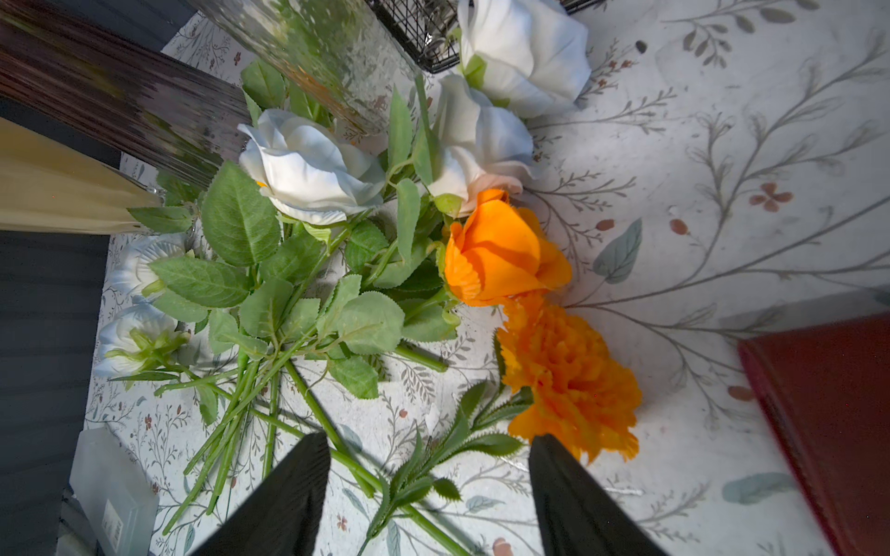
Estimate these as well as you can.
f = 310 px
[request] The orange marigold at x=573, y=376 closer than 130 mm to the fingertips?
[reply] Yes
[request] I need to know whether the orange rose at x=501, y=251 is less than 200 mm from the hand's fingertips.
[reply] Yes
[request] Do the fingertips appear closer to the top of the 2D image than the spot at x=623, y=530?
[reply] Yes
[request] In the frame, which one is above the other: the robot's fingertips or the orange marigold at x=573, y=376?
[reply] The orange marigold at x=573, y=376
